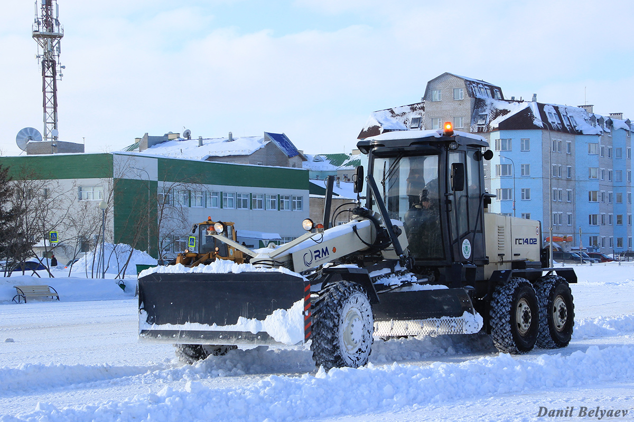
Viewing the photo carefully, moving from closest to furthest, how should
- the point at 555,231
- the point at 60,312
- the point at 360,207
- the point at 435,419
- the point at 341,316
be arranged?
1. the point at 435,419
2. the point at 341,316
3. the point at 360,207
4. the point at 60,312
5. the point at 555,231

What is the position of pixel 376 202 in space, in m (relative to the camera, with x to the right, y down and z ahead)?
(0.79, -0.11, 10.18)

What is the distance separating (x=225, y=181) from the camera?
198ft

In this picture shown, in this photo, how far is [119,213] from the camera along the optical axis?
52.2 meters

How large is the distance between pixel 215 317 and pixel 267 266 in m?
0.79

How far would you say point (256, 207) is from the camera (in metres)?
63.1

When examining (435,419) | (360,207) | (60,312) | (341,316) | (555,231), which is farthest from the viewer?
(555,231)

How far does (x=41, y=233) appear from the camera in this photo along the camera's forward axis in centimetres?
3475

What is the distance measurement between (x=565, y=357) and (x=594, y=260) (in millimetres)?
54617

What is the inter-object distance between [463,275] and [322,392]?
4.09 meters

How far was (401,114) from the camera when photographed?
72312 millimetres

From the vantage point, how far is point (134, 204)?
50.5m

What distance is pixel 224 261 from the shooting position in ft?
28.0

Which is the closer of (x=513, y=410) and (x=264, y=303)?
(x=513, y=410)

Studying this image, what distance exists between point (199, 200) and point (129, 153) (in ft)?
26.5

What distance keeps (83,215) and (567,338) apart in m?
34.5

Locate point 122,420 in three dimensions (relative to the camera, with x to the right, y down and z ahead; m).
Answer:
(-1.50, 1.61, 5.90)

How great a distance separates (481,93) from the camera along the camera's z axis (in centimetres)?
7119

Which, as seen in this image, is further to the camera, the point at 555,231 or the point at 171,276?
the point at 555,231

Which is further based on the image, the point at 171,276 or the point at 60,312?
the point at 60,312

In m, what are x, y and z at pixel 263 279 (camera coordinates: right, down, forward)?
(-0.56, 0.73, 8.15)

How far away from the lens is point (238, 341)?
8.16 meters

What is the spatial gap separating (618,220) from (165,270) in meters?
77.0
